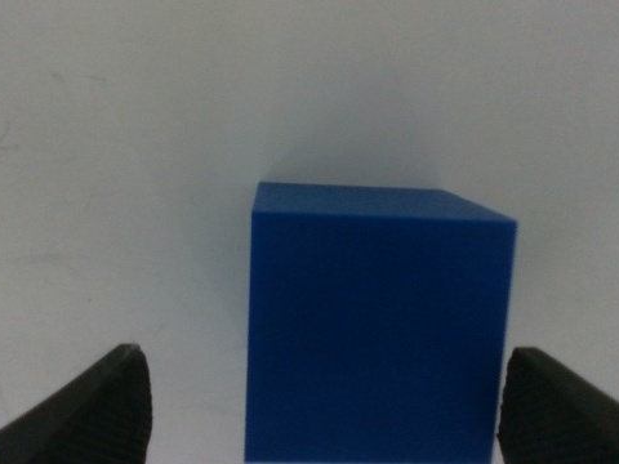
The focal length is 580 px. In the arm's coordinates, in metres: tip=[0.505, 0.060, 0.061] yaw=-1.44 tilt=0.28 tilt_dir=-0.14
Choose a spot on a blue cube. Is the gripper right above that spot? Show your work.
Blue cube: pixel (381, 321)
Spot straight below the gripper: (324, 392)
Gap right in the image ~ 0.010 m
Gap up in the image ~ 0.016 m
Image right, in the arm's axes = (cos(yaw), sin(yaw)) = (cos(-1.44), sin(-1.44)) = (0.130, -0.991)
Image up, in the arm's axes = (-sin(yaw), cos(yaw)) = (0.991, 0.130)
Move = gap right * image right + gap up * image up = 0.010 * (0.130, -0.991) + 0.016 * (0.991, 0.130) = (0.017, -0.008) m
Target = tip + move = (0.505, 0.060) + (0.017, -0.008) = (0.522, 0.052) m
Length of the move = sqrt(0.017**2 + (-0.008)**2) = 0.019 m
Lined up (within 0.02 m)? 0.019 < 0.02, so yes
